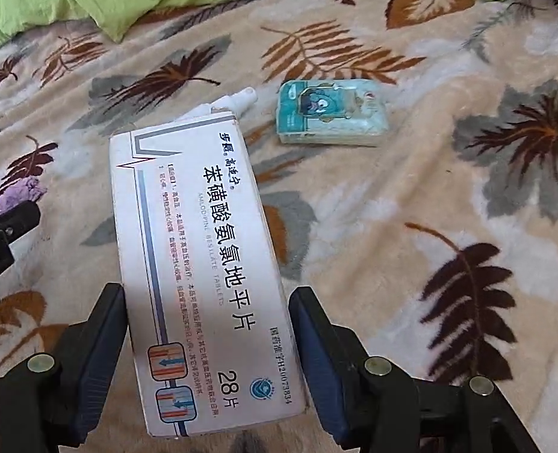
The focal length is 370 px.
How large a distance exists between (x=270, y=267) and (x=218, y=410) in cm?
4.7

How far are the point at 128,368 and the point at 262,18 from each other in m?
0.393

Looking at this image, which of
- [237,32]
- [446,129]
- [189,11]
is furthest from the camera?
[189,11]

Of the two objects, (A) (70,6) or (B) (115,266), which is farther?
(A) (70,6)

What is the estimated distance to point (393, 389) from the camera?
2.95 inches

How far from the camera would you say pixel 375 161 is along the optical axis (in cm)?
24.2

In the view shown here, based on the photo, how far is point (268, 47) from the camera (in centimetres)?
34.9

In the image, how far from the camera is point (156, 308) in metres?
0.107

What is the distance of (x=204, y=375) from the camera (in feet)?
0.337

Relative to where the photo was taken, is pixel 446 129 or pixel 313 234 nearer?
pixel 313 234

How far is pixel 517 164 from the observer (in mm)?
224

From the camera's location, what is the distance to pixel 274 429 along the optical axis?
0.509ft

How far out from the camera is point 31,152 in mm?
300

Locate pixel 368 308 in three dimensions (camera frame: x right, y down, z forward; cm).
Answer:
(4.7, 4.3, 18.7)

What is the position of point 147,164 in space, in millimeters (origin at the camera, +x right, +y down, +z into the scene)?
(-46, -22, 123)

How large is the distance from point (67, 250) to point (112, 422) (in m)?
0.131

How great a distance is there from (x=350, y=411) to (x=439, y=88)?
263 mm

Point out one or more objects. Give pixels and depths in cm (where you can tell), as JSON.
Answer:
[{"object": "teal packet", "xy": [331, 113], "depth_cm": 25.0}, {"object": "purple wad", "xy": [24, 195]}, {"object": "white medicine box", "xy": [200, 273], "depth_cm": 11.1}]
